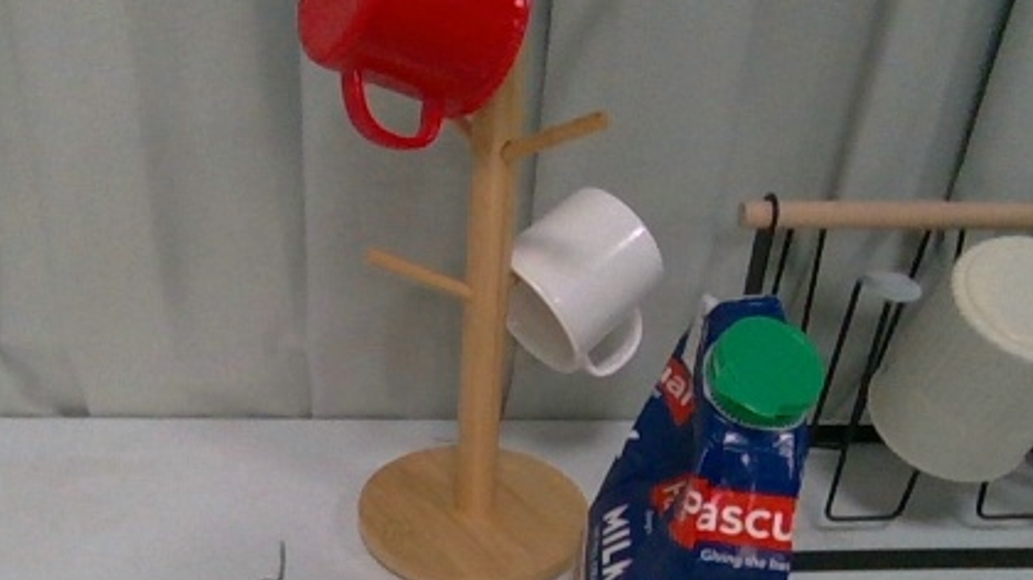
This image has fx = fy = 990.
Of the two, the cup at x=586, y=264 and the green cap at x=766, y=369, the one nearest the camera is the green cap.
Straight-line distance, the cup at x=586, y=264 to the green cap at x=766, y=369: 20.1 centimeters.
Width-wise, the green cap at x=766, y=369 comes in at 3.2 centimeters.
